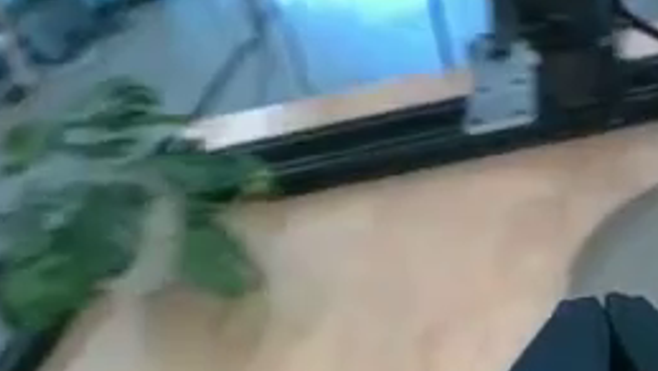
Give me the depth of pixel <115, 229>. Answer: 52.9 cm.
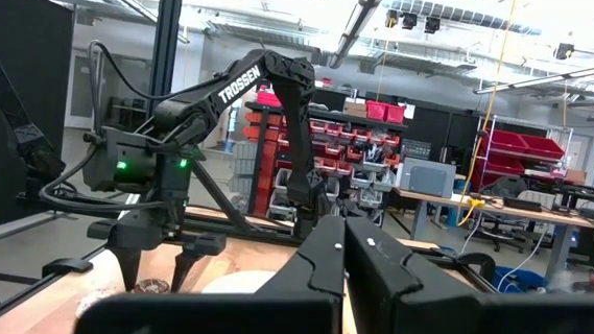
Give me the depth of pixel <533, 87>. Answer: 473.2 cm.
